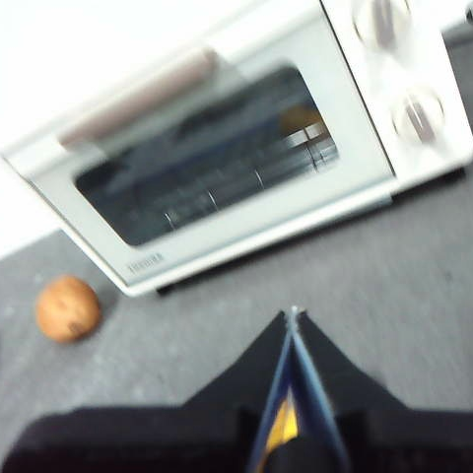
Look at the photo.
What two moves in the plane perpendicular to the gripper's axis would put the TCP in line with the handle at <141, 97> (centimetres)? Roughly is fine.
11 cm to the left; 5 cm up
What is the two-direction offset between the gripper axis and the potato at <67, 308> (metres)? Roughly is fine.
0.24 m to the left; 0.17 m down
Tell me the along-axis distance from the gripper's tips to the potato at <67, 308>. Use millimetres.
301 mm
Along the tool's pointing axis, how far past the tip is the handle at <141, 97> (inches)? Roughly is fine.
8 in
